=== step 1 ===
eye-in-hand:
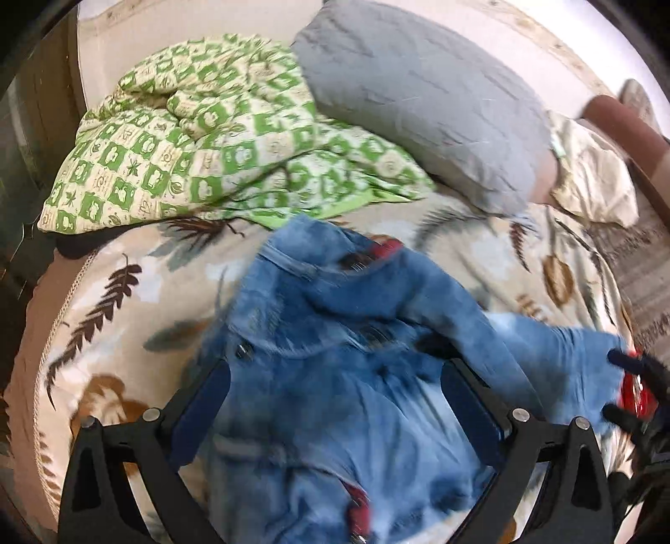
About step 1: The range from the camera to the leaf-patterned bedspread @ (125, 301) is 23.6 centimetres.
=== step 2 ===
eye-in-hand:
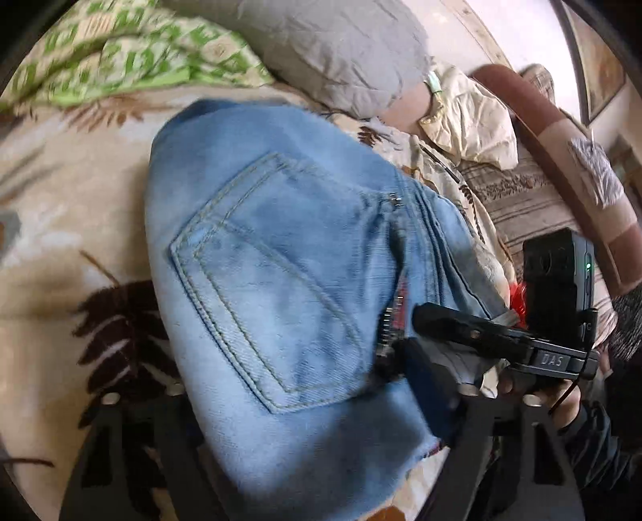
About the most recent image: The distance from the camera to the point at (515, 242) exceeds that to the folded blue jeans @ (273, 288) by 40.6 centimetres.
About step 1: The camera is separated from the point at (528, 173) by 34.9 centimetres.
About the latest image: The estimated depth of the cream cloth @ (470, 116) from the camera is 51.5 centimetres.
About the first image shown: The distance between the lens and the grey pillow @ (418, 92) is 31.1 centimetres.
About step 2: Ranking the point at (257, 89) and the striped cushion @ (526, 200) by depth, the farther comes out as the striped cushion @ (526, 200).
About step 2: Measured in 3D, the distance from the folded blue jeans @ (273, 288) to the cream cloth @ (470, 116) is 79.4 centimetres.
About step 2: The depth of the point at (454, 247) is 17.0 centimetres.
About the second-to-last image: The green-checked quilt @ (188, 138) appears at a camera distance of 27.9 centimetres.
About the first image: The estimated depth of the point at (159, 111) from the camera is 26.7 centimetres.
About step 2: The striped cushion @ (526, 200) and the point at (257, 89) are 71.7 centimetres apart.
